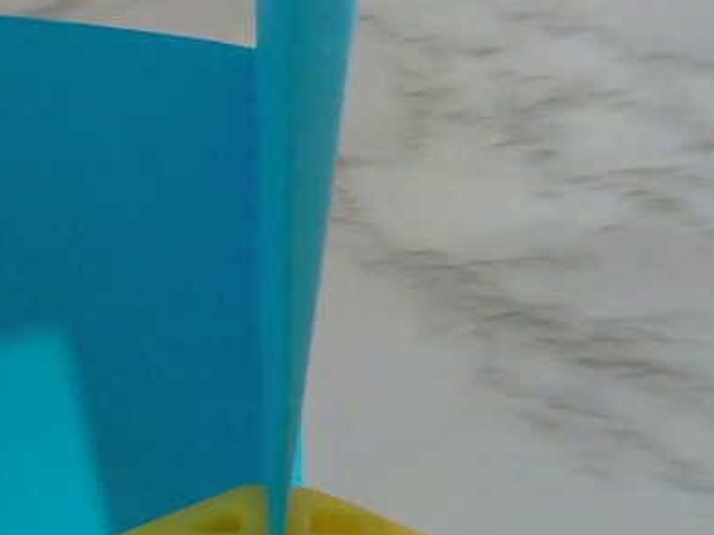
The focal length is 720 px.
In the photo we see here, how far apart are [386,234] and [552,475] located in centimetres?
8.6

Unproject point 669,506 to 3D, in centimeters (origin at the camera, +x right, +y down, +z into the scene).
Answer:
(8.4, 6.5, 20.1)

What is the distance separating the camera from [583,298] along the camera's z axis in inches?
8.58

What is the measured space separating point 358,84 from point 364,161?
1.09 inches

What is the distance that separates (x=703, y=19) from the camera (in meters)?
0.238

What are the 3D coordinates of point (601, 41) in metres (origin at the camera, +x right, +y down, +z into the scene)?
(0.076, -0.071, 0.239)

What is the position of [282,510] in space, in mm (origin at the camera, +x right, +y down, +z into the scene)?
(-9, 28, 80)

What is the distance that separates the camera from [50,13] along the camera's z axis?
26.5 cm

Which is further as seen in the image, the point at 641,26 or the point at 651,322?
the point at 641,26

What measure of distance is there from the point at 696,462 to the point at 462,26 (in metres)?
0.151

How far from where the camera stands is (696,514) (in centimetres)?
19.9

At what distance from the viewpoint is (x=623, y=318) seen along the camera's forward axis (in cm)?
21.5

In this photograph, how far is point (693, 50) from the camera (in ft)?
0.773

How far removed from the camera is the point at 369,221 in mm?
231

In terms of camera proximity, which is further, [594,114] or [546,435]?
[594,114]

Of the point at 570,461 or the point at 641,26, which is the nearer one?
the point at 570,461

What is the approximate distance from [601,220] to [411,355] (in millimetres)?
69

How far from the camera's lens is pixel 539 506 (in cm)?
20.3

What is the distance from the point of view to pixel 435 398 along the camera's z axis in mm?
214
